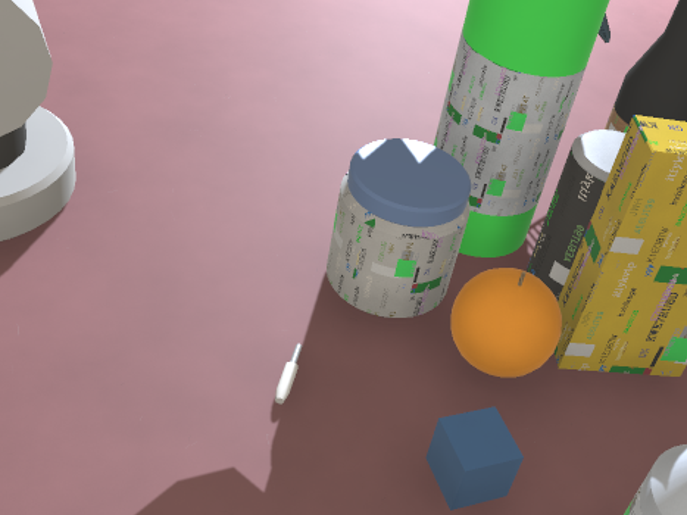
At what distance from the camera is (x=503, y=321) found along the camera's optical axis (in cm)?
51.6

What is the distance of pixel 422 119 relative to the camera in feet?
2.57

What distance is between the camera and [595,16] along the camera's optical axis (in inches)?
20.92

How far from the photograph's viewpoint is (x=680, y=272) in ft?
1.69

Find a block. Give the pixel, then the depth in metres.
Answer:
[472,458], 0.462 metres

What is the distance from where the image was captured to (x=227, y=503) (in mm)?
465

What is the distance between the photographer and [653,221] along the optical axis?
48.9 centimetres

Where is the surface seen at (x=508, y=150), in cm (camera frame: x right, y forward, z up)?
(11.2, 58.5, 7.3)

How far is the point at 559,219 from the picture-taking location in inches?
22.59

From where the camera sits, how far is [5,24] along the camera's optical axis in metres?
0.50

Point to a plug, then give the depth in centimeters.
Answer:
(287, 377), 52.4 centimeters

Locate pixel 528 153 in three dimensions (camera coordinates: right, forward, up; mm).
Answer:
(127, 588, 71)
